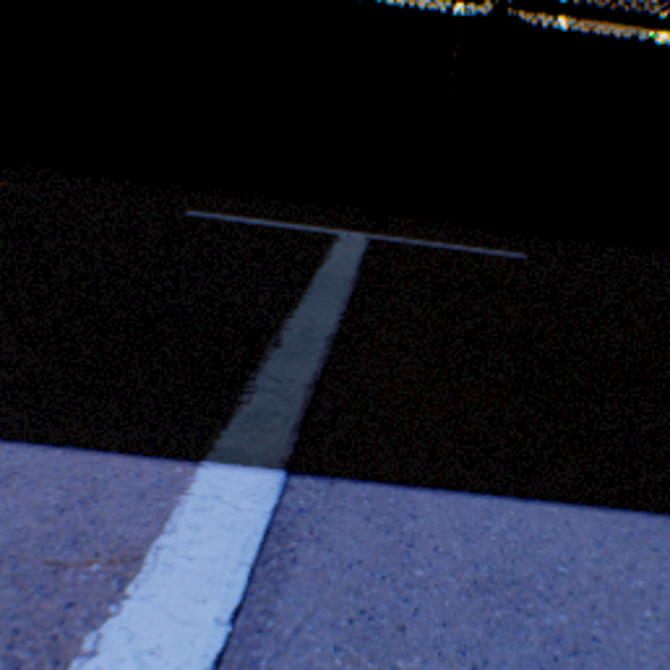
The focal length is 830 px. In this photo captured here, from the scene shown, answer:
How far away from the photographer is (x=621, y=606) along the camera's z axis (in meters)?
1.07

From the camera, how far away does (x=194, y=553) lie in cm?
114

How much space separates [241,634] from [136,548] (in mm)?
233

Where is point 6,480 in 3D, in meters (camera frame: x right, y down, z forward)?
(-0.48, 0.22, 1.30)

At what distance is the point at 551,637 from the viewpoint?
100cm

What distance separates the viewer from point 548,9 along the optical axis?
4253mm

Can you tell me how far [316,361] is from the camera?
1941mm

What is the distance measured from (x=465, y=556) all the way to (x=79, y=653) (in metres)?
0.52

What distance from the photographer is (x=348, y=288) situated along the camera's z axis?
8.65 ft

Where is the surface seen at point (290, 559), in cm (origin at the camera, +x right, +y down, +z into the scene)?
(-6, 31, 114)

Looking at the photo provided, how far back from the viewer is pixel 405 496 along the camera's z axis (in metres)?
1.33

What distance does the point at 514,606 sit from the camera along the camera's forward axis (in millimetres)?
1058

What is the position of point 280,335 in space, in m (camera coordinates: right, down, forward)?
(-0.12, 0.01, 2.11)

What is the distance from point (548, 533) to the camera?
49.2 inches

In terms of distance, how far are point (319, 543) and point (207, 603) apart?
0.67 ft
